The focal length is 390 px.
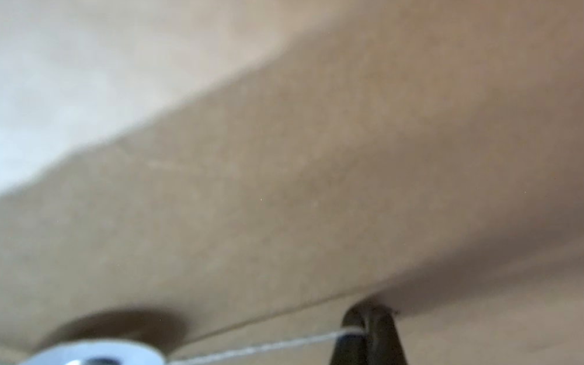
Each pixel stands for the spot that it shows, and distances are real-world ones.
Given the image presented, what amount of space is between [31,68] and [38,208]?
0.74 inches

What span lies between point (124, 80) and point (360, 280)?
0.061 m

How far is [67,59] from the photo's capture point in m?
0.043

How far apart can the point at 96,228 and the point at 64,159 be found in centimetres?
1.4

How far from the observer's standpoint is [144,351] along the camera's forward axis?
0.273ft

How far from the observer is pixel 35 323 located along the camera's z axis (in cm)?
7.6

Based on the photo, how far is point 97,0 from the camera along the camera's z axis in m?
0.040

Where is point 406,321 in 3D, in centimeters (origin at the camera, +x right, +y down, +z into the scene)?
(3.0, 3.2, 10.3)

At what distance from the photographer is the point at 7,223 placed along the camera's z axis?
0.057 m

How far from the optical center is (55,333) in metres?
0.080

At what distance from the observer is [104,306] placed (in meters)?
0.077

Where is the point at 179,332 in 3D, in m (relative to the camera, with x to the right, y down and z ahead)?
(-0.021, 0.026, 0.088)

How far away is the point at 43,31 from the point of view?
0.042m

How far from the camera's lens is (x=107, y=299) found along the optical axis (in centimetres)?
7.6

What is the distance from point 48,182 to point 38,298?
2.6 cm

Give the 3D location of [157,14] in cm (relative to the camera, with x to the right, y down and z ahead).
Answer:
(-1.3, -1.6, 4.1)
